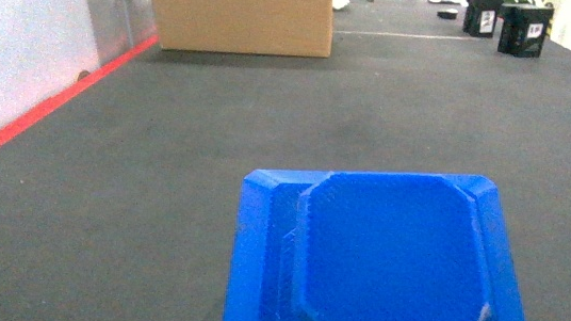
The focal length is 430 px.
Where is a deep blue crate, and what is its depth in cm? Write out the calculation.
Position in the image: (370, 274)
Edge pixels: (226, 303), (520, 303)
Apparent size = 520 - 226 = 294 px
Actual size: about 4.5 cm
Distance = focal length * actual size / apparent size = 430 * 4.5 / 294 = 6.6 cm
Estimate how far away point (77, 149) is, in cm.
64.7
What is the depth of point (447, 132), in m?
0.756
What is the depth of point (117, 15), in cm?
109.5
